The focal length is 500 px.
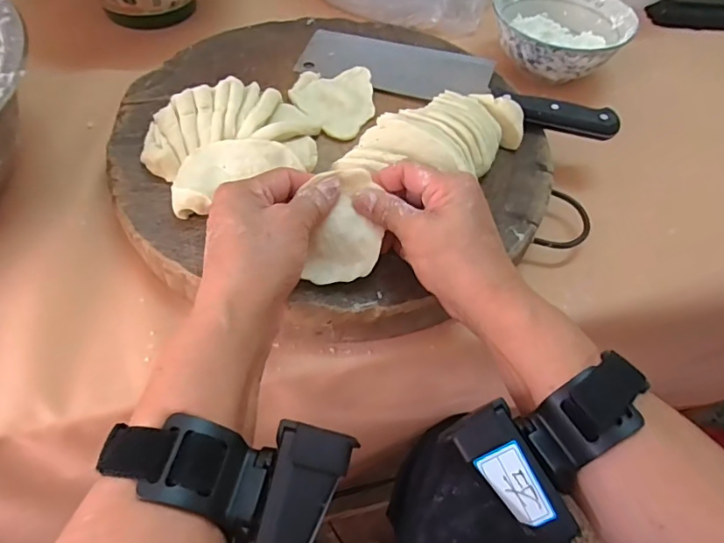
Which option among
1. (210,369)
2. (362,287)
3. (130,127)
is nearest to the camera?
(210,369)

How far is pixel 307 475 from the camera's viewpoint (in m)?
0.231

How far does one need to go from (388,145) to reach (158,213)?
0.174 metres

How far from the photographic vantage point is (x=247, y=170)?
0.347 m

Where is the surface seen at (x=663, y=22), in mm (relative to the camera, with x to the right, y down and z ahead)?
(394, -326, 644)

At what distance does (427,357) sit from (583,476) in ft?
0.430

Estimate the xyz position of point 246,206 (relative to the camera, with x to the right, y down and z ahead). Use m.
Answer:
(-0.063, -0.035, 0.270)

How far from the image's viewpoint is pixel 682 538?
8.69 inches

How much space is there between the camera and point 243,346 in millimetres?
243

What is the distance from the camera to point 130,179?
376 mm

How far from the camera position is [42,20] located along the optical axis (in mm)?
547

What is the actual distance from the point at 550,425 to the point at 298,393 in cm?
17.0

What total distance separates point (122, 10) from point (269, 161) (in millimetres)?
329

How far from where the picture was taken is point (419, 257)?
29.1 centimetres

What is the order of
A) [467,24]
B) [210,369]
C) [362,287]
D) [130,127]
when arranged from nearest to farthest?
[210,369] → [362,287] → [130,127] → [467,24]

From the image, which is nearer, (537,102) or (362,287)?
(362,287)

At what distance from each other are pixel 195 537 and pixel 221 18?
59.0 centimetres

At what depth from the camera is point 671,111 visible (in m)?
0.555

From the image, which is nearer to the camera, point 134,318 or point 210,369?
point 210,369

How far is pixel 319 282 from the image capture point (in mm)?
323

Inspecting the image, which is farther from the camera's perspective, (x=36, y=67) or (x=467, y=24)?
(x=467, y=24)

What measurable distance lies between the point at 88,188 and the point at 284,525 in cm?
32.6

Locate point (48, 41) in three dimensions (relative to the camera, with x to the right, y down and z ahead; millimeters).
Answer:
(-328, -240, 525)
